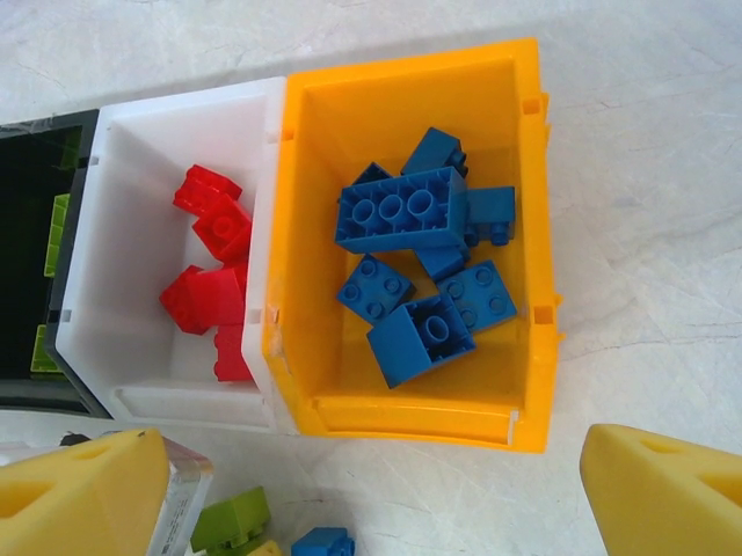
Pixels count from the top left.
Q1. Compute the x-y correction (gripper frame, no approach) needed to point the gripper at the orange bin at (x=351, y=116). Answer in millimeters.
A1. Left: 10 millimeters / up: 43 millimeters.

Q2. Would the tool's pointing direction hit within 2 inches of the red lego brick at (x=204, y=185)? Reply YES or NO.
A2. NO.

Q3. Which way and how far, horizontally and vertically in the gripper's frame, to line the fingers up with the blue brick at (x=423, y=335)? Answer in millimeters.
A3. Right: 26 millimeters / down: 48 millimeters.

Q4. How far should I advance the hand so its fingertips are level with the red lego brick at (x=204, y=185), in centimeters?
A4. About 22.7 centimeters.

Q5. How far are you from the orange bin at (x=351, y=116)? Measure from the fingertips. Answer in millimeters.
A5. About 194 millimeters.

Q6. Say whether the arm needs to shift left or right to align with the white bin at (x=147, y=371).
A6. Left.

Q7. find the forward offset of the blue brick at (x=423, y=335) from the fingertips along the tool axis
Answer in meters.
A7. About 0.117 meters.

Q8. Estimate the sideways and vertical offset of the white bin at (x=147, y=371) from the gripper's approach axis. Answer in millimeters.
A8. Left: 138 millimeters / down: 103 millimeters.

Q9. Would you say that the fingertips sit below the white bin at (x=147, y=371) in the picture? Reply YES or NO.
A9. YES.

